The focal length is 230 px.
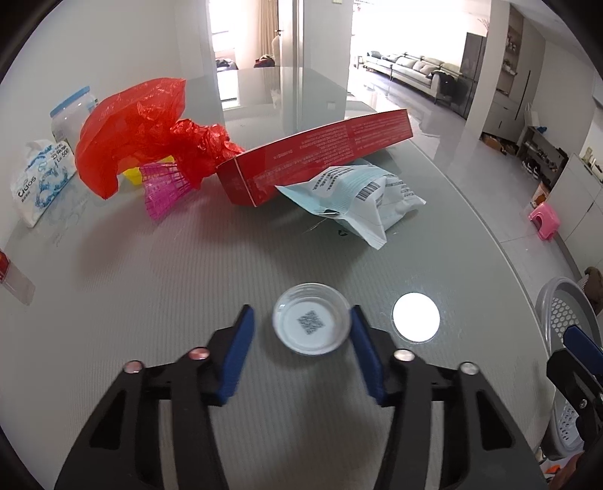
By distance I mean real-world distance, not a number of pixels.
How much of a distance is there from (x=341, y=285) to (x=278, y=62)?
3.79 m

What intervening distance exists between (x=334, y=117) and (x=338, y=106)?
2.50 inches

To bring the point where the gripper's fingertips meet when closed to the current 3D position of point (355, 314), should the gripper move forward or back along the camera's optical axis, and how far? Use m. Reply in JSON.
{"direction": "back", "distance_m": 0.022}

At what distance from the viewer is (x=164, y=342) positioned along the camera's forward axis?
0.12 meters

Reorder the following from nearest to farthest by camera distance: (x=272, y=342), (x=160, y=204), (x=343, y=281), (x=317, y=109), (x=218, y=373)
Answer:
(x=218, y=373), (x=272, y=342), (x=343, y=281), (x=160, y=204), (x=317, y=109)

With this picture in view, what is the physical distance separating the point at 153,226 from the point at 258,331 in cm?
13.7

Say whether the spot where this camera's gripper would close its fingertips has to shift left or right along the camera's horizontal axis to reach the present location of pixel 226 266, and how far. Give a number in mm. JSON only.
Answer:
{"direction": "left", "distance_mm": 51}

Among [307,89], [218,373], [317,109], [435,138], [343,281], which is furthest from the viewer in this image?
[435,138]

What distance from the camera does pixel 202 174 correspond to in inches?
6.93

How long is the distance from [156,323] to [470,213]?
0.29 m

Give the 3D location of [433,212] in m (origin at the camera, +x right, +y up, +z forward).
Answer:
(0.122, 0.037, 0.187)

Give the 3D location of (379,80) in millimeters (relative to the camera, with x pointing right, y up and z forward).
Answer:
(1726, 3840, 3885)

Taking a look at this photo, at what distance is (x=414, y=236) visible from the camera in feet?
0.55

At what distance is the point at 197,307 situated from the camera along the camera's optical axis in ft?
0.43

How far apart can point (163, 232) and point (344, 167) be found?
15.4 cm

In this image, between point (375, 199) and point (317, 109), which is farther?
point (317, 109)

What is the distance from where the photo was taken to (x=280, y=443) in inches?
3.45

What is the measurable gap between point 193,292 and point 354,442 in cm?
13.3

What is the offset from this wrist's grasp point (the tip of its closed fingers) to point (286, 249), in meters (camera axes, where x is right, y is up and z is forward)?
(-0.011, 0.037, 0.030)

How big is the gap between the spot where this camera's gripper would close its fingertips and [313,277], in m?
0.03

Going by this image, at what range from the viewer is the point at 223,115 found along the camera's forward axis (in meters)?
0.33

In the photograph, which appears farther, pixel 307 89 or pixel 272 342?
pixel 307 89

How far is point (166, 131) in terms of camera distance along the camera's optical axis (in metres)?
0.13

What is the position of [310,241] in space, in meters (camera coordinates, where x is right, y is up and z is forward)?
(0.006, 0.007, 0.164)

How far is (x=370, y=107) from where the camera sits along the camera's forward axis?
35.9cm

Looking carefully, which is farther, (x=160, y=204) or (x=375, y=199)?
(x=160, y=204)

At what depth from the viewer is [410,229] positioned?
6.79 inches
